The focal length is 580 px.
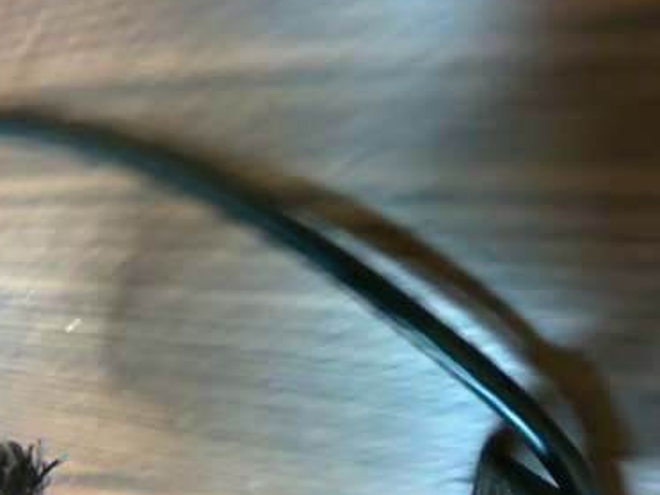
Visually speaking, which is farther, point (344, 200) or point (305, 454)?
point (305, 454)

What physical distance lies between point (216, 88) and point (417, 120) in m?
0.026

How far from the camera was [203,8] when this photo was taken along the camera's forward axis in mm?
70

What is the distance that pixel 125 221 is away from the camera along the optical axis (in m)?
0.092

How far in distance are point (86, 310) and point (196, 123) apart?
0.049 meters

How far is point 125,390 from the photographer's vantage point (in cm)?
11.6

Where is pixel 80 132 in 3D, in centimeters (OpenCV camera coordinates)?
(-3.8, -1.8, 8.5)

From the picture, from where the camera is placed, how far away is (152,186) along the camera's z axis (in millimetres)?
86

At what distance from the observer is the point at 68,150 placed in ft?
0.284

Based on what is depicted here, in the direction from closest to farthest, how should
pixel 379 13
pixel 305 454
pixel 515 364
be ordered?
pixel 379 13
pixel 515 364
pixel 305 454

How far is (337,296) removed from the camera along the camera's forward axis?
88 mm

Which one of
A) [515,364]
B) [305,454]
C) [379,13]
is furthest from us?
[305,454]

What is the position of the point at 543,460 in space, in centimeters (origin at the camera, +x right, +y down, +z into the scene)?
(3.2, 3.2, 9.0)

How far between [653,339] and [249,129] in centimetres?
5.9

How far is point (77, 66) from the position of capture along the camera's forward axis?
0.259 ft

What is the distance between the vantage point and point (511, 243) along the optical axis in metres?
0.076

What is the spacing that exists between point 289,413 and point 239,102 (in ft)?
0.191

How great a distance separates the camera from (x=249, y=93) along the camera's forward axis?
7.4cm

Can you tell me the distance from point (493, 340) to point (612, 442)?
0.079ft

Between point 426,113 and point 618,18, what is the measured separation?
2.1 centimetres

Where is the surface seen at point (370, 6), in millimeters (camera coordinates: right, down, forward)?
(4, -27, 65)

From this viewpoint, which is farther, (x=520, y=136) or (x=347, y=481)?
(x=347, y=481)
